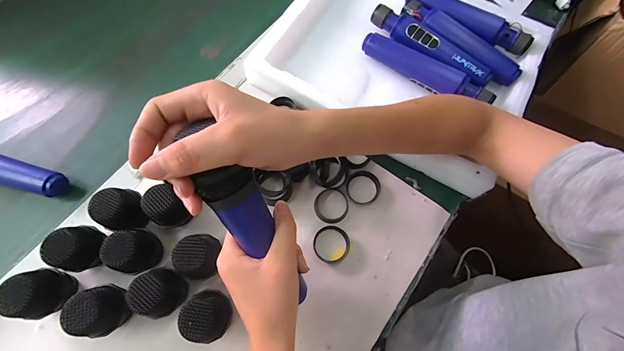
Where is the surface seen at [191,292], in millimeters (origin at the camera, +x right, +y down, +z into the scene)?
(-140, 136, 329)

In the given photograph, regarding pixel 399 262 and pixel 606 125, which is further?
pixel 606 125

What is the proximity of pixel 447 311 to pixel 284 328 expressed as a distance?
290 mm

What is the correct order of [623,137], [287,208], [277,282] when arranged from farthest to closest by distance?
[623,137] > [287,208] > [277,282]

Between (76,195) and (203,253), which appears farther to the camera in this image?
(76,195)

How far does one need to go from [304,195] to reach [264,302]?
0.16m

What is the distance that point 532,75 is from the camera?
392 millimetres

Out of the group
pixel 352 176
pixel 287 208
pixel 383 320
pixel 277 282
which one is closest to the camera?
pixel 277 282

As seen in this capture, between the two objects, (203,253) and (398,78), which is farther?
(398,78)

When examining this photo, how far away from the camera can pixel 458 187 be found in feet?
1.21

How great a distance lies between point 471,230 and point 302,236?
46.7 cm

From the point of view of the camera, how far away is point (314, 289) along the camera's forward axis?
0.33m

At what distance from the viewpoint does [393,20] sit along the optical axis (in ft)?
1.37

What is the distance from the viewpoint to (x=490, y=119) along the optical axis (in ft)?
1.02

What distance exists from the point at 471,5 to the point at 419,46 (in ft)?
0.40

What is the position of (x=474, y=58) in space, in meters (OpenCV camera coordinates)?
(0.221, -0.158, 0.385)

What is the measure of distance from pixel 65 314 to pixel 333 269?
10.46 inches

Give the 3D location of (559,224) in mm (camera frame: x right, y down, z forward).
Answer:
(227, 45, 259)

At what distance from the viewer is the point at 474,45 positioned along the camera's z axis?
39.3 centimetres

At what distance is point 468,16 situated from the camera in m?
0.42

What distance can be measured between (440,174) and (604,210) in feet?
0.52

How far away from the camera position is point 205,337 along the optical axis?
0.883 feet

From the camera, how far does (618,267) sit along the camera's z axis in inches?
8.33
